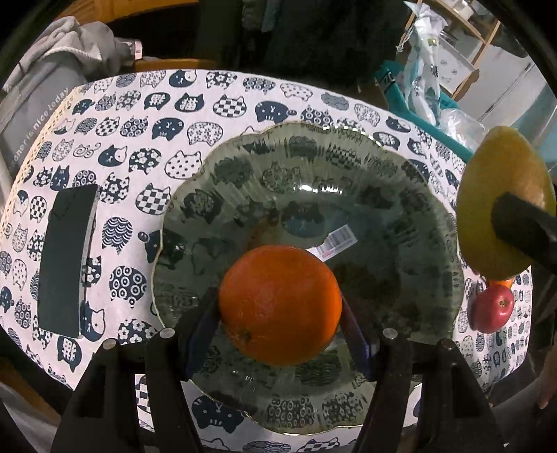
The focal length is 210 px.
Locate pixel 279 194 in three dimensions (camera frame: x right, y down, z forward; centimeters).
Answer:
(0.2, -3.9, 20.7)

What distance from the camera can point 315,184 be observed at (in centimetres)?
21.3

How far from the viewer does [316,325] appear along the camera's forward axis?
0.086m

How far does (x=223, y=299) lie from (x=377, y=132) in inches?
10.73

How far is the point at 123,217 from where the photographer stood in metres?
0.169

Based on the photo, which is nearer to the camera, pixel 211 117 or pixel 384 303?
pixel 384 303

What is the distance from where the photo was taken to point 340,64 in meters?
0.407

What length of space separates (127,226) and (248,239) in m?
0.119

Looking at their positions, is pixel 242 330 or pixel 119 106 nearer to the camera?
pixel 242 330

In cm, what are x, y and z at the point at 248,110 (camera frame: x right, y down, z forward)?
(-3.4, -14.8, 22.1)

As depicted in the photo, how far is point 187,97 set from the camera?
0.695ft

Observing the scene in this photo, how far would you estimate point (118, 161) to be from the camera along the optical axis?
182 mm

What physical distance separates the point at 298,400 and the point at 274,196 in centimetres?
18.6

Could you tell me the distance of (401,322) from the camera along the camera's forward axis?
161 mm

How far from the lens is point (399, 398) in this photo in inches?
1.61

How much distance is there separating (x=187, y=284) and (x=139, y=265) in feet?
0.162

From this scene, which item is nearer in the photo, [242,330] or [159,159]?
[242,330]
